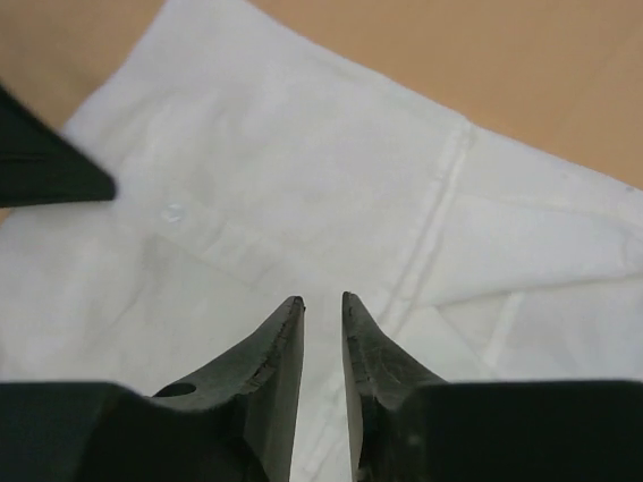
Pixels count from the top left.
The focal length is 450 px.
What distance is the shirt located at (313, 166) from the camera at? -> 312 mm
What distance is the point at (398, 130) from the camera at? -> 307 mm
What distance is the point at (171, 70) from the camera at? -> 348 mm
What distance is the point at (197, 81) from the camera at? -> 342 mm
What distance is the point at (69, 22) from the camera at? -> 374 mm
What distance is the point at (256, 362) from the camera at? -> 90 mm
